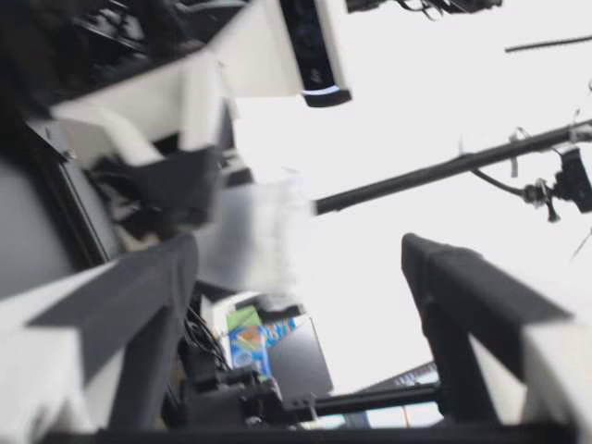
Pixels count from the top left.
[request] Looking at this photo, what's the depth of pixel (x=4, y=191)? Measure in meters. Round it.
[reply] ~0.44 m
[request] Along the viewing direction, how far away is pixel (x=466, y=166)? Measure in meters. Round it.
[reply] ~0.98 m
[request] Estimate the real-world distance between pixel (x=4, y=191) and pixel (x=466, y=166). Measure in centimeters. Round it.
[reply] ~73 cm
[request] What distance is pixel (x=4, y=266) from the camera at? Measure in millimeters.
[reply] ~408 mm
